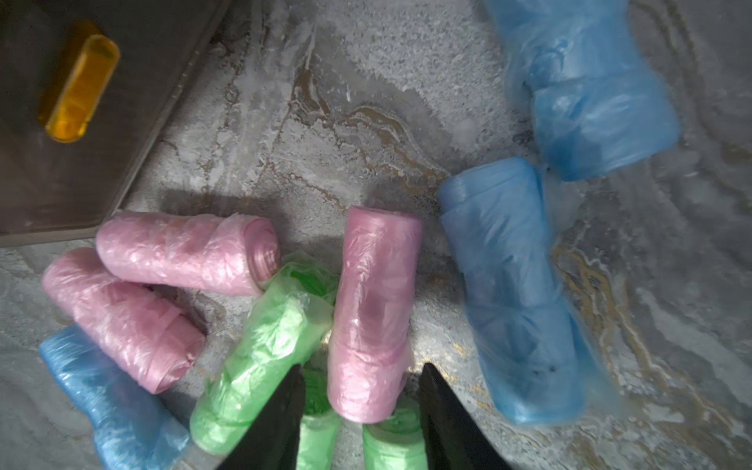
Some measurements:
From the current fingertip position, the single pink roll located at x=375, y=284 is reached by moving 0.4 centimetres to the right, 1.1 centimetres up and 3.8 centimetres forward.
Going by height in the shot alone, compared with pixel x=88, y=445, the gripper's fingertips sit higher.
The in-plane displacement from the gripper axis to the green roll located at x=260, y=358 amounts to 5.4 centimetres to the left and 2.7 centimetres down.
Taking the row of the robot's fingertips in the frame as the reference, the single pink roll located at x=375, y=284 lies above it.
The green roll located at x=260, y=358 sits 6.8 centimetres from the gripper's fingertips.
